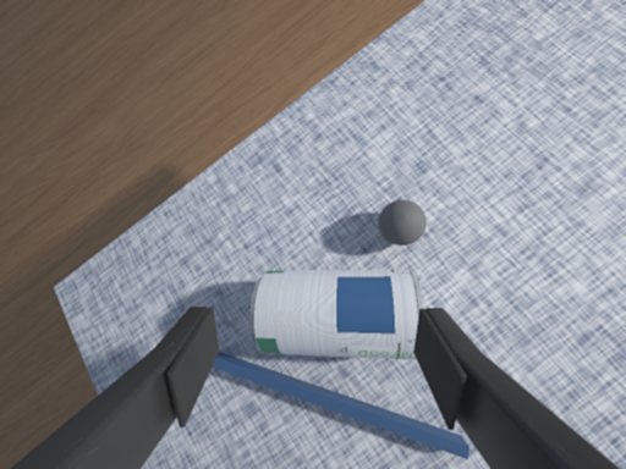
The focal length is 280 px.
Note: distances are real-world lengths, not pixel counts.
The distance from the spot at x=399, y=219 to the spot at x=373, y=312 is 0.08 meters.
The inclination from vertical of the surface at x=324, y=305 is 80 degrees.
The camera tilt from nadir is 15 degrees.
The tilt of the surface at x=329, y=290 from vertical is 59 degrees.
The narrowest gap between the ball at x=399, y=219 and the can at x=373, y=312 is 0.02 meters.
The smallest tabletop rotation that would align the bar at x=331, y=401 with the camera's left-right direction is 15 degrees.
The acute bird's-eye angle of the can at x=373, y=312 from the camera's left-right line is 0 degrees.
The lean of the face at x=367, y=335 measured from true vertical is 66 degrees.
